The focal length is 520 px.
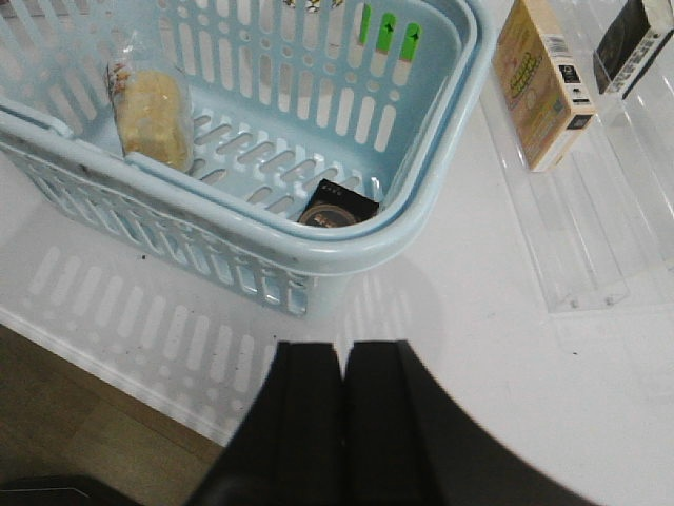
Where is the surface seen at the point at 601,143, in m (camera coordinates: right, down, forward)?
(0.272, -0.098, 0.531)

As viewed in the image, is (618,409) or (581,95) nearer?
(618,409)

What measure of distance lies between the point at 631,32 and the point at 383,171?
0.737 feet

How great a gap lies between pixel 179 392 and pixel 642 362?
0.363 m

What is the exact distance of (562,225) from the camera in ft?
1.572

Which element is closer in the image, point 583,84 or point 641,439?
point 641,439

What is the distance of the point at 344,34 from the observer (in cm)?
38.1

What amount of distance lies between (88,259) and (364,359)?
37.0cm

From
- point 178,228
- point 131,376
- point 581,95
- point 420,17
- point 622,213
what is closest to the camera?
point 178,228

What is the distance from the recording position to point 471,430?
0.079 m

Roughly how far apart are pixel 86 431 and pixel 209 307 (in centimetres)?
76.5

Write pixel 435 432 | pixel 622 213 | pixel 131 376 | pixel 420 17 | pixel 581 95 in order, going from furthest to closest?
pixel 622 213
pixel 581 95
pixel 131 376
pixel 420 17
pixel 435 432

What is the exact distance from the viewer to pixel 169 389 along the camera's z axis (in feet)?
1.230

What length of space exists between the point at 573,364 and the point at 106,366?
0.357m

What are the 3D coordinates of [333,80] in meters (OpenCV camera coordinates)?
(0.000, -0.129, 0.420)

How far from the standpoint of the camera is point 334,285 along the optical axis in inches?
12.44

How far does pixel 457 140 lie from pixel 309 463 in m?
0.227

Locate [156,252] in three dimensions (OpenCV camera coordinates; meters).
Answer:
(-0.136, 0.009, 0.400)

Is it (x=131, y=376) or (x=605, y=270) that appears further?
(x=605, y=270)

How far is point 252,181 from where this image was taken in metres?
0.458

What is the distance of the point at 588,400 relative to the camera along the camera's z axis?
40.2cm

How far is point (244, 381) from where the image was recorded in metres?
0.383

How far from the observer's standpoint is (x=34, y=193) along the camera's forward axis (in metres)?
0.440
